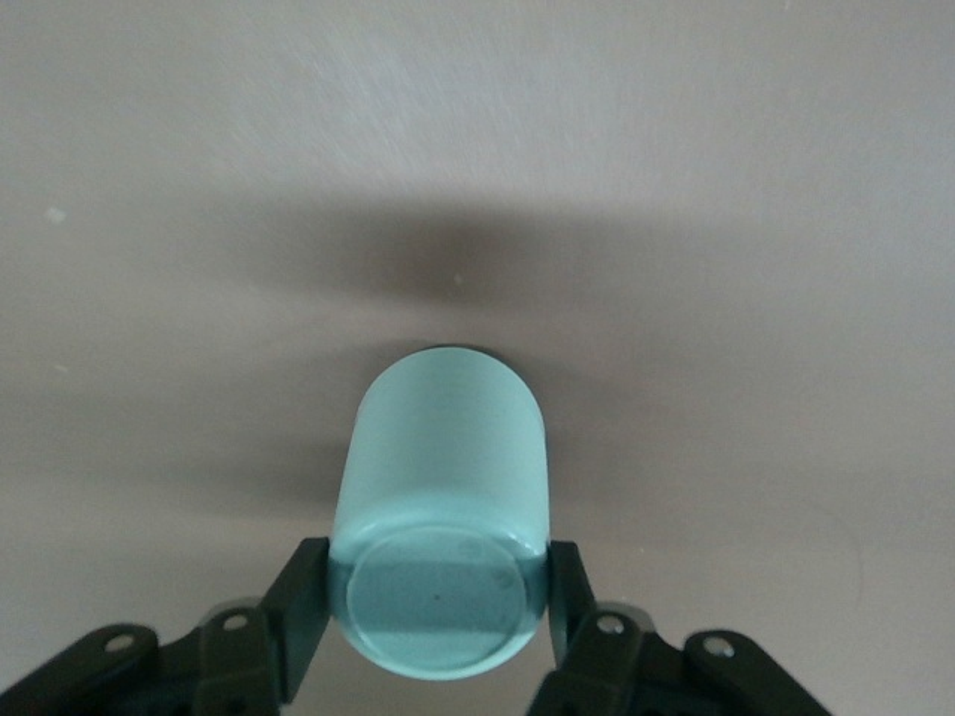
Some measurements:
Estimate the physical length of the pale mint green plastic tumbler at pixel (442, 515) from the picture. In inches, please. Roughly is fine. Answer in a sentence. The estimate for the length of the pale mint green plastic tumbler at pixel (442, 515) is 4 in.
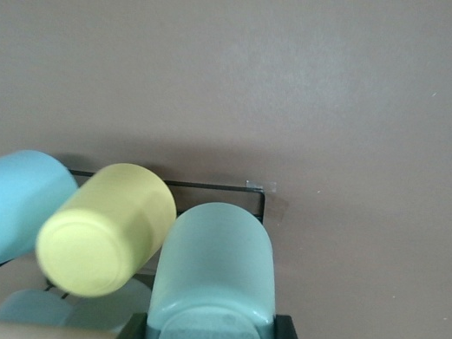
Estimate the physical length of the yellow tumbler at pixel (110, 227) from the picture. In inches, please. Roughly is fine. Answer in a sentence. The estimate for the length of the yellow tumbler at pixel (110, 227) is 4 in.
